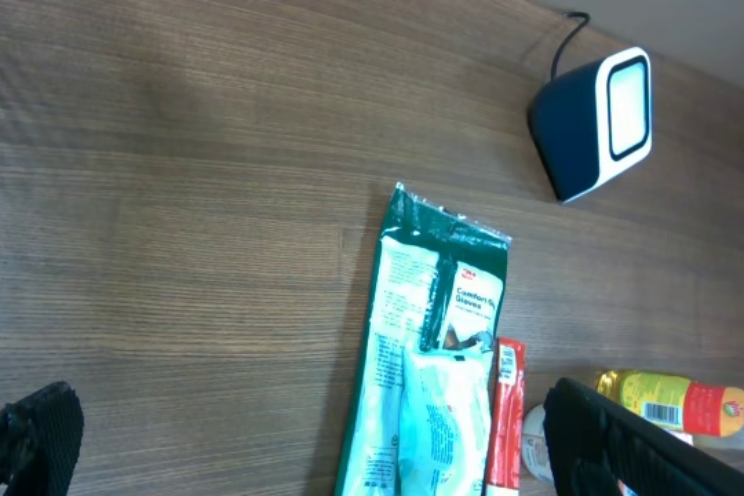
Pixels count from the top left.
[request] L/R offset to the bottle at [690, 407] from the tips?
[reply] 31.5 centimeters to the right
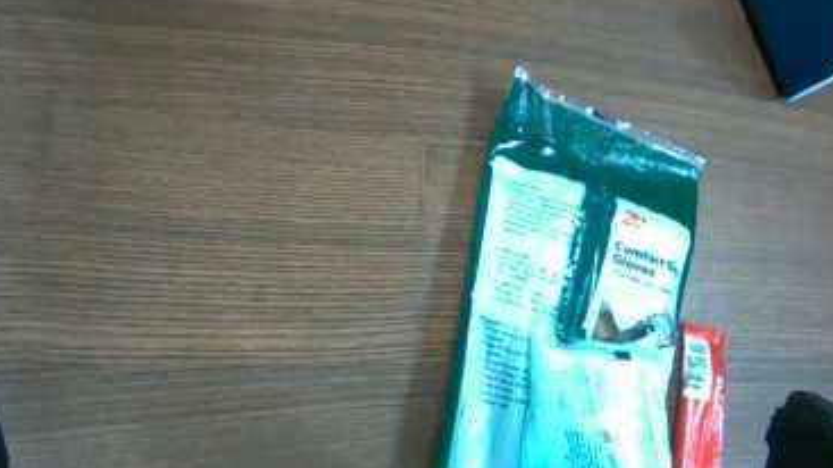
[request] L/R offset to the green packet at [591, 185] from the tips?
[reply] 10.1 centimeters to the right
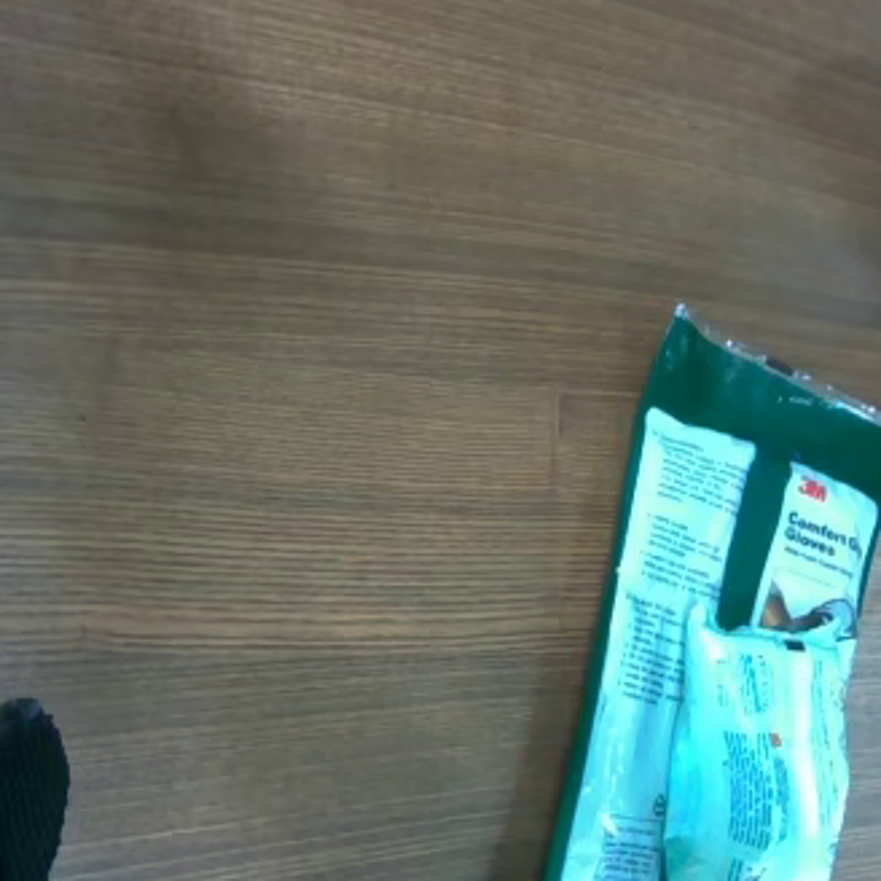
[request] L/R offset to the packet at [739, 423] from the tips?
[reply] 9.3 centimeters to the right
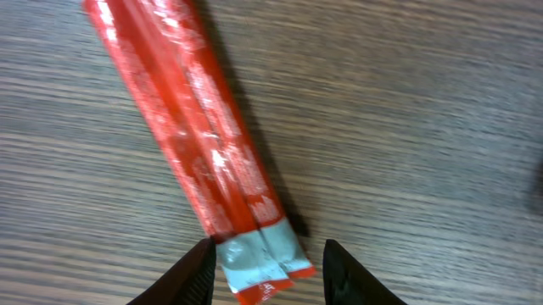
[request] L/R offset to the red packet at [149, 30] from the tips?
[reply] 3.4 centimeters to the left
